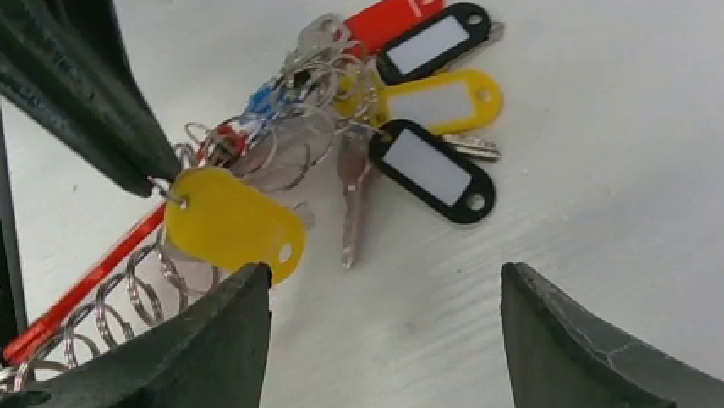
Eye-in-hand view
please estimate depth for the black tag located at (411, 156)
9.6 inches

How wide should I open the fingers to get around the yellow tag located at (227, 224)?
0.8 inches

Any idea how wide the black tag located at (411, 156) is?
0.8 inches

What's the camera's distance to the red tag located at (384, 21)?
10.5 inches

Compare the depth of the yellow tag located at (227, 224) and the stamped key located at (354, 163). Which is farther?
the stamped key

